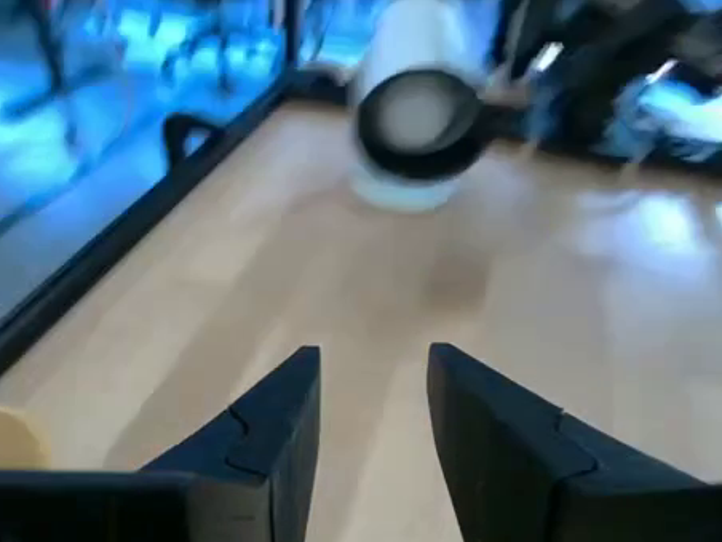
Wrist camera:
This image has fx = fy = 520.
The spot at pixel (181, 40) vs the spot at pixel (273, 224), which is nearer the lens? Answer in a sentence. In the comparison between the spot at pixel (181, 40) and the spot at pixel (273, 224), the closer to the camera is the spot at pixel (273, 224).
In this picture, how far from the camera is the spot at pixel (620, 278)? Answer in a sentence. The camera sees the spot at pixel (620, 278) at a depth of 0.454 metres.
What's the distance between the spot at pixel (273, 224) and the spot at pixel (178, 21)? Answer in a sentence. The direct distance between the spot at pixel (273, 224) and the spot at pixel (178, 21) works out to 3.159 metres.
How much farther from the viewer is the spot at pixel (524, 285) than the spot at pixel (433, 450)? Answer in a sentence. From the camera, the spot at pixel (524, 285) is more distant than the spot at pixel (433, 450) by 0.125 metres.
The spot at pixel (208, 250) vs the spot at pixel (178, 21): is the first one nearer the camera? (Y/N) Y.
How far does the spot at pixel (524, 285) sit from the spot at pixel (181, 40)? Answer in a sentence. The straight-line distance between the spot at pixel (181, 40) and the spot at pixel (524, 285) is 3.140 metres.
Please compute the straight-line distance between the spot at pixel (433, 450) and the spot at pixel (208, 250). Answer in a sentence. As the crow flies, the spot at pixel (433, 450) to the spot at pixel (208, 250) is 0.242 metres.
